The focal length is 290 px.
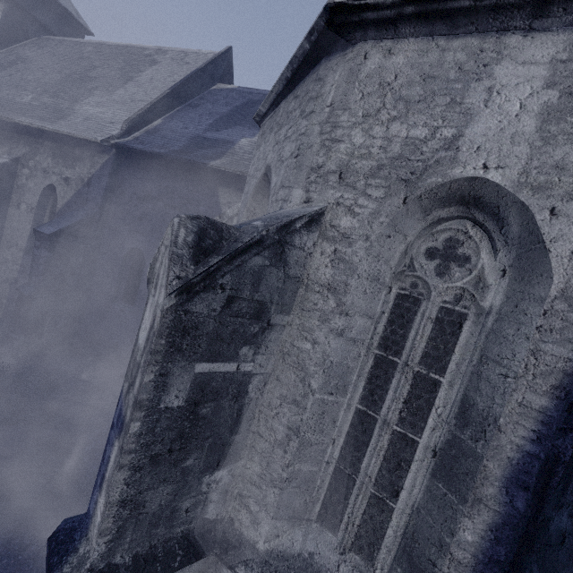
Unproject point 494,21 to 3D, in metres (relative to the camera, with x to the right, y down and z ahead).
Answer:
(1.60, -2.03, 2.20)

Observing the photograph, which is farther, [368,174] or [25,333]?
[25,333]

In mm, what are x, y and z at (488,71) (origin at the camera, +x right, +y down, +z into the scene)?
(1587, -1692, 2252)

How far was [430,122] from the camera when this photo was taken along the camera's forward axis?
7.93 feet

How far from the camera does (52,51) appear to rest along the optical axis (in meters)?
14.7

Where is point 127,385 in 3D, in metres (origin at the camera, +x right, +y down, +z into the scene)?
(-1.35, 0.84, 2.44)

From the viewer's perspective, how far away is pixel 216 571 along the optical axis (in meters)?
2.89

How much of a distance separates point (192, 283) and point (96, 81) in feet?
49.5

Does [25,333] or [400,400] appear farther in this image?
[25,333]

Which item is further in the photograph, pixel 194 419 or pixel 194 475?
pixel 194 475

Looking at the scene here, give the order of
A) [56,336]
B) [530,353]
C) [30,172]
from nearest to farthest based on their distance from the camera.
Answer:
[530,353] → [56,336] → [30,172]

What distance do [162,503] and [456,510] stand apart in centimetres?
244

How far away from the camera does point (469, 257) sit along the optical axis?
2.47 meters

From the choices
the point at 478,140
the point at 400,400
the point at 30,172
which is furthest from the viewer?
the point at 30,172

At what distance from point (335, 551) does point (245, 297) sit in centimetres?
263

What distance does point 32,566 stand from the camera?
418cm

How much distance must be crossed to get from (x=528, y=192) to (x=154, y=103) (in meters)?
11.9

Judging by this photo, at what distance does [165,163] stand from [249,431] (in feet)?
29.7

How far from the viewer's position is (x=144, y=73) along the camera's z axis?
12.2m

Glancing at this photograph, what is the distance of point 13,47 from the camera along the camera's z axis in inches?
606

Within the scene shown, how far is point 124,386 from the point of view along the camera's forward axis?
2512 millimetres

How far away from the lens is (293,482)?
9.32 ft

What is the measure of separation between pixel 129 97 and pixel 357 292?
12.9 m
